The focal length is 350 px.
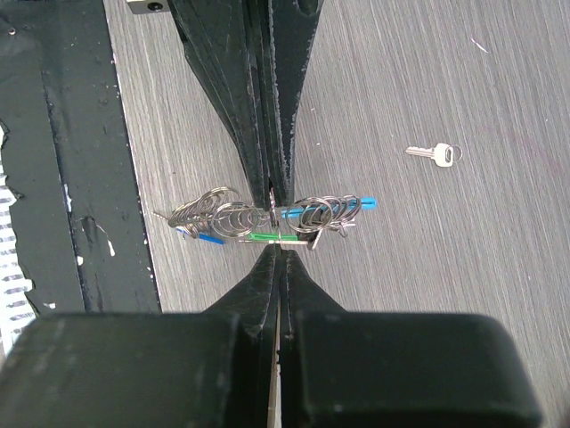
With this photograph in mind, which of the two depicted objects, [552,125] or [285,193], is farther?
[552,125]

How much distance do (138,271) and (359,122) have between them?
9.87 inches

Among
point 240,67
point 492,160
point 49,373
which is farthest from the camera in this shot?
point 492,160

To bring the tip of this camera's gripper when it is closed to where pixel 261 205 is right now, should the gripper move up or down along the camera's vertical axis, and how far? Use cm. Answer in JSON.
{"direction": "up", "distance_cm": 2.1}

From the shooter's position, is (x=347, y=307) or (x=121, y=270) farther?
(x=347, y=307)

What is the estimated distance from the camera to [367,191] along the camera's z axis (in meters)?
0.343

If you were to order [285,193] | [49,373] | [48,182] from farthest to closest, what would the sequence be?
[48,182] → [285,193] → [49,373]

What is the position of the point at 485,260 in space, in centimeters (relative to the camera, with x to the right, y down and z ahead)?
(20.6, 4.9, 35.8)

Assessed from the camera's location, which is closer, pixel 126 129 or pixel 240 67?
pixel 240 67

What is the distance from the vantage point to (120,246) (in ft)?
1.002

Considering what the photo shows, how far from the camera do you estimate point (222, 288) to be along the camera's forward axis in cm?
31.7

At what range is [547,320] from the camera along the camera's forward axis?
364mm

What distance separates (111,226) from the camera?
12.02 inches

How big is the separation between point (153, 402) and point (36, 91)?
1.191 feet

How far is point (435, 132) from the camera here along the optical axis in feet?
1.177

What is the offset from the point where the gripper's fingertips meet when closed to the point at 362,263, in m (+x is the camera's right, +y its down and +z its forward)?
(0.077, 0.030, 0.189)

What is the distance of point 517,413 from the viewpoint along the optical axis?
1.14 inches

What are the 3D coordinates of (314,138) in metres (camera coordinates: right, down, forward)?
(0.028, -0.073, 0.338)

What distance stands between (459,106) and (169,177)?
303 mm

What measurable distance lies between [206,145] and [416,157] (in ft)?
0.685

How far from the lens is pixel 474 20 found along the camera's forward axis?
37.5cm

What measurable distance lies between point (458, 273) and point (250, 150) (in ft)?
1.009

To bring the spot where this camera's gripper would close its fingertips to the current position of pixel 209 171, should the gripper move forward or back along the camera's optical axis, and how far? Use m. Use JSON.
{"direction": "forward", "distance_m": 0.172}

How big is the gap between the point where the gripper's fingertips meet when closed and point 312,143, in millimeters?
209

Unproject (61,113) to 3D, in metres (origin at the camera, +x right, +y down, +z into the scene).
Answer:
(-0.198, -0.088, 0.304)

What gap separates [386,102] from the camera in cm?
35.2

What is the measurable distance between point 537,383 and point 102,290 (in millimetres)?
438
